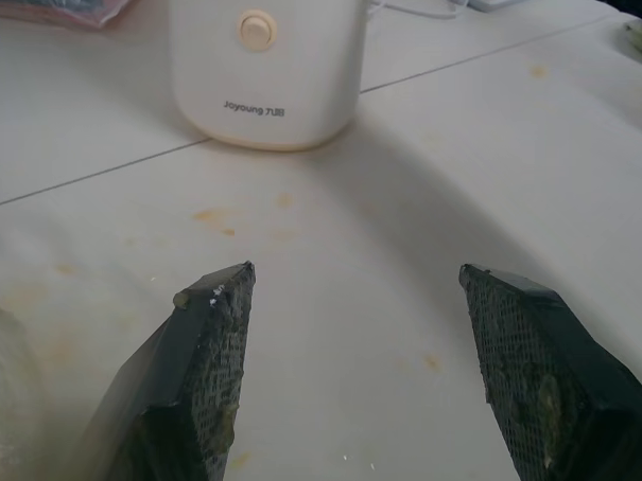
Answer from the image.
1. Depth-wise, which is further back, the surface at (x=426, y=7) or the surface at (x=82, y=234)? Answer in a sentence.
Between the surface at (x=426, y=7) and the surface at (x=82, y=234), the more distant from the lens is the surface at (x=426, y=7).
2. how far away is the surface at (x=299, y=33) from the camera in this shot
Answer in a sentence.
The estimated depth of the surface at (x=299, y=33) from the camera is 23.4 centimetres.
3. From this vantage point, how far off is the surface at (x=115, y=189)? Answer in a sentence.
The range from the camera to the surface at (x=115, y=189) is 24.8 centimetres.
